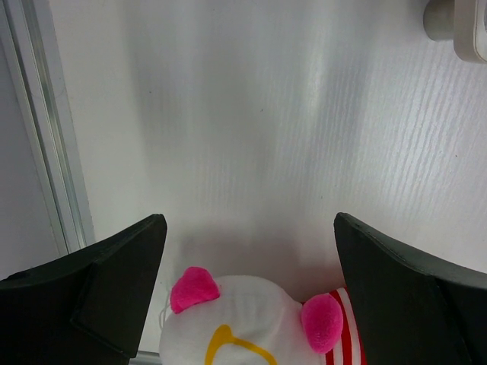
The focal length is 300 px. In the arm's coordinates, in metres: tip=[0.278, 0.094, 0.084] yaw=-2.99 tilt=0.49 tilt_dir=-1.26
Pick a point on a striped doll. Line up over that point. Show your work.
Striped doll: pixel (229, 320)
Spot straight below the gripper: (259, 173)
Gap right in the image ≈ -0.015 m
Gap up in the image ≈ -0.076 m
Image right, in the arm's axes = (cos(yaw), sin(yaw)) = (cos(-2.99), sin(-2.99)) = (-0.989, -0.151)
Image up, in the arm's axes = (-sin(yaw), cos(yaw)) = (0.151, -0.989)
Move = gap right · image right + gap up · image up = -0.015 · (-0.989, -0.151) + (-0.076) · (0.151, -0.989) = (0.003, 0.077) m
New position = tip + move = (0.278, 0.094) + (0.003, 0.077) = (0.281, 0.171) m
Distance to move = √(0.003² + 0.077²) = 0.077 m
Already lined up (within 0.02 m)? 0.077 ≥ 0.02, so no
